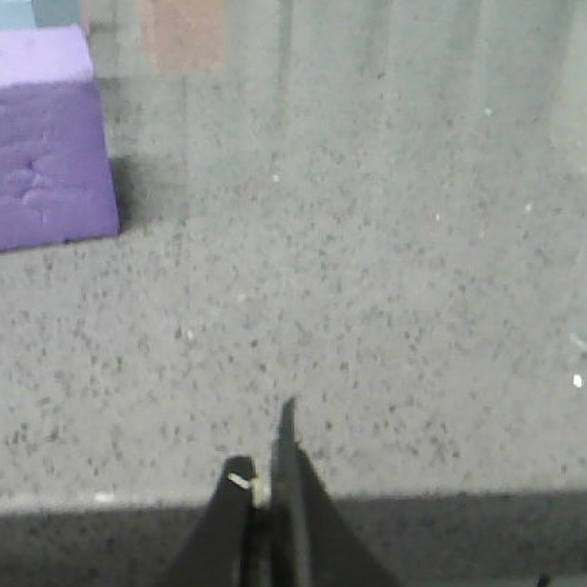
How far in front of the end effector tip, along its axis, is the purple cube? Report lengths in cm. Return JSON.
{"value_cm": 13.6}
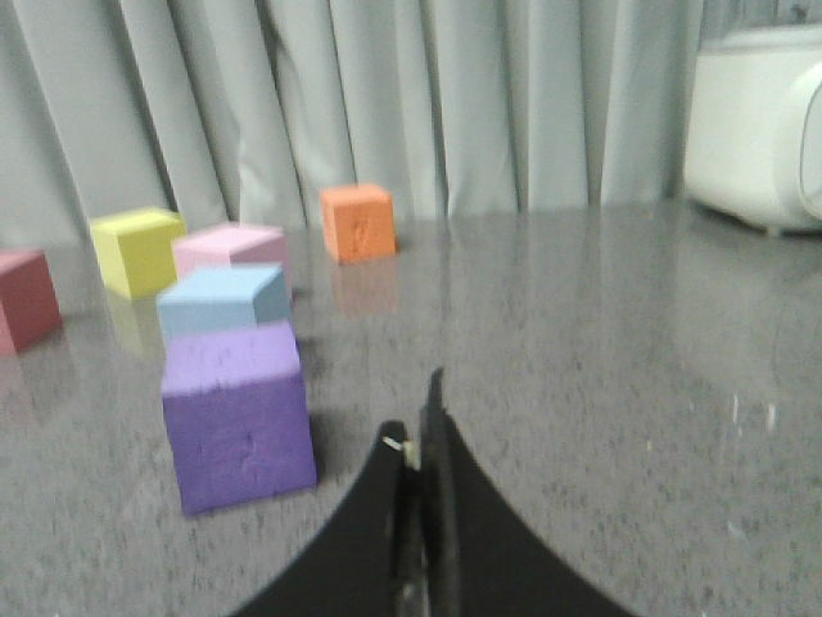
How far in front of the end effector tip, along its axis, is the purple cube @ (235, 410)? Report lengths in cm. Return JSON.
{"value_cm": 13.7}
